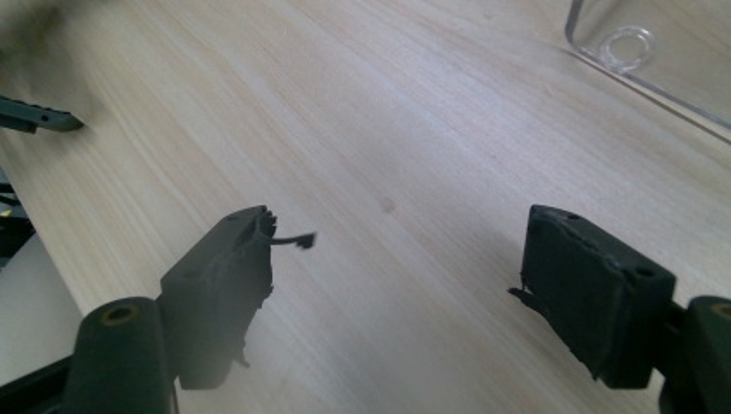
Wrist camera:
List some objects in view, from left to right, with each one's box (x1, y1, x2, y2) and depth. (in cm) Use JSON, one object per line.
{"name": "clear plastic tray", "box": [565, 0, 731, 133], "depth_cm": 12.3}
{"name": "clear plastic ring", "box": [600, 26, 655, 72], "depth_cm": 13.0}

